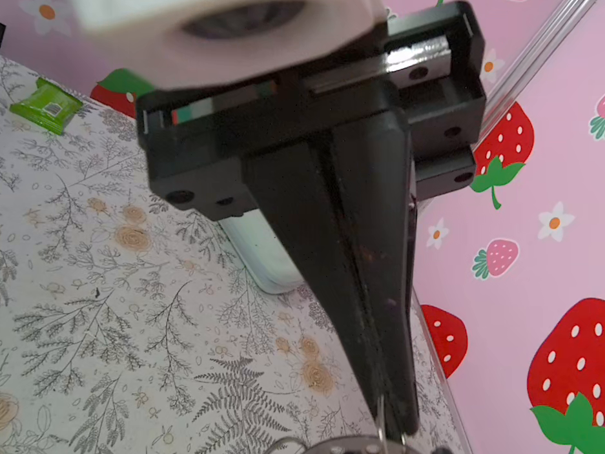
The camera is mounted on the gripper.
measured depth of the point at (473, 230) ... 769 mm
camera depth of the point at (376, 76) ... 120 mm
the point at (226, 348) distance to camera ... 511 mm
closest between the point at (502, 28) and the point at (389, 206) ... the point at (389, 206)
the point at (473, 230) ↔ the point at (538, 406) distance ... 319 mm
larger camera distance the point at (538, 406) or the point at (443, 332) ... the point at (443, 332)
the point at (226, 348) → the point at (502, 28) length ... 679 mm
